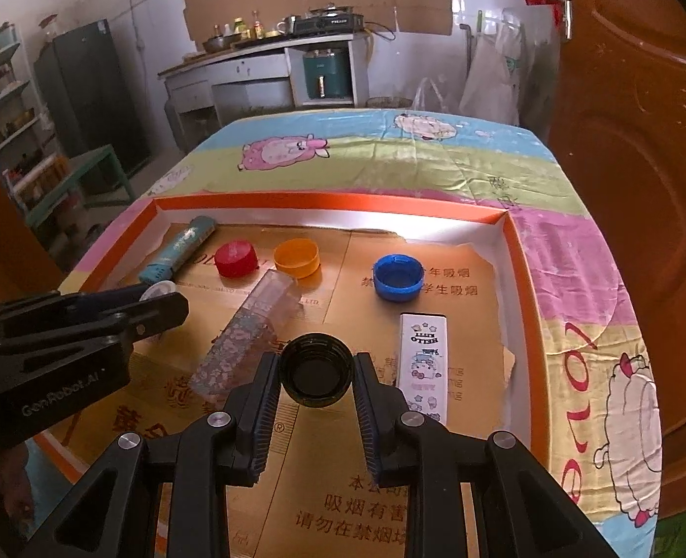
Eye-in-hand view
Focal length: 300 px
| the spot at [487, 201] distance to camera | 0.25 m |
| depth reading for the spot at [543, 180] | 0.28 m |
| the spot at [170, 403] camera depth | 0.14 m |
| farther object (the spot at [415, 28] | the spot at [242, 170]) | The spot at [415, 28] |
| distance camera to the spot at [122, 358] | 0.09 m |
